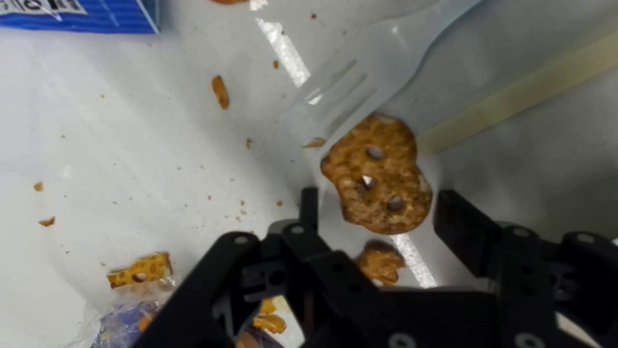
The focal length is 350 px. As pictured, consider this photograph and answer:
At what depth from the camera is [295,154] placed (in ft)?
0.520

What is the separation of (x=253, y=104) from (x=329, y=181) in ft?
0.158

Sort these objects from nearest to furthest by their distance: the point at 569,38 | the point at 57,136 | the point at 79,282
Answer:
the point at 569,38 < the point at 57,136 < the point at 79,282

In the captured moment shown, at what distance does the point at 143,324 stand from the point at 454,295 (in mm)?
169

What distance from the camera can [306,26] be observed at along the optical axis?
0.451ft

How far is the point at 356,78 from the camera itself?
142 millimetres

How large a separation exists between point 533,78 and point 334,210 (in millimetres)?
98

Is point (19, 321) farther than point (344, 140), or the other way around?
point (19, 321)

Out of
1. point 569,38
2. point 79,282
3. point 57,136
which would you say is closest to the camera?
point 569,38

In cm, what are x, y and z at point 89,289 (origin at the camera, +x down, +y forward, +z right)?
(6.4, 19.9, -12.4)

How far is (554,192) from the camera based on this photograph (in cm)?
15.7

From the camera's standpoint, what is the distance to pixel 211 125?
0.511ft

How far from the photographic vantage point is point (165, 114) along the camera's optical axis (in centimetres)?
15.6

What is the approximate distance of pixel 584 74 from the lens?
13.5 cm

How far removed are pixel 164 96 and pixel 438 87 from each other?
11.5 centimetres

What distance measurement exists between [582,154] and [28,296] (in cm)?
29.3

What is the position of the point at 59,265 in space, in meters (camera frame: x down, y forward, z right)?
(0.049, 0.193, -0.138)

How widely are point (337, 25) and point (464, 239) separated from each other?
0.314ft

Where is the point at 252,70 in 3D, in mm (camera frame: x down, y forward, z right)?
(-43, 145, -24)

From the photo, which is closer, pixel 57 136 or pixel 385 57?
pixel 385 57

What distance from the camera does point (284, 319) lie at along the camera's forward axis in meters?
0.197

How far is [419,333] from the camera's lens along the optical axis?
0.237 ft

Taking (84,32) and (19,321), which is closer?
(84,32)
